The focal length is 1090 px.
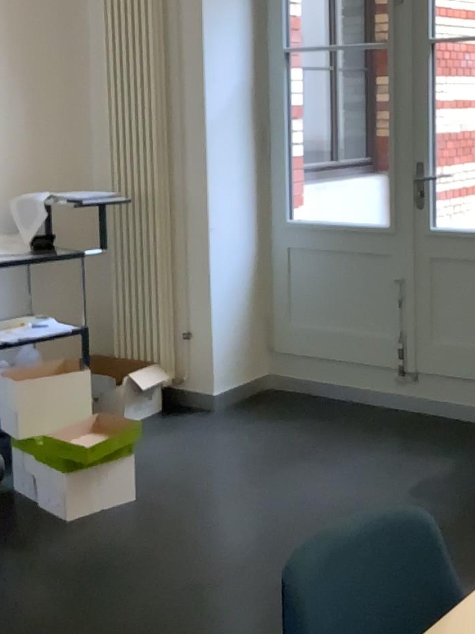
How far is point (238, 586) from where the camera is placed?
3.57 m

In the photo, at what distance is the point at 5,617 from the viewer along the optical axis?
3.43 m

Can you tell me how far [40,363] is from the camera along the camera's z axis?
4.58 m

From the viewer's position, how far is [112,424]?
4.45m

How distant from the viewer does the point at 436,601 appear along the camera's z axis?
1.88m

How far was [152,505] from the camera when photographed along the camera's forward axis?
4.31m

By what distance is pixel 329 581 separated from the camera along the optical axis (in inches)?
66.3

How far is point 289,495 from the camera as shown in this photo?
172 inches
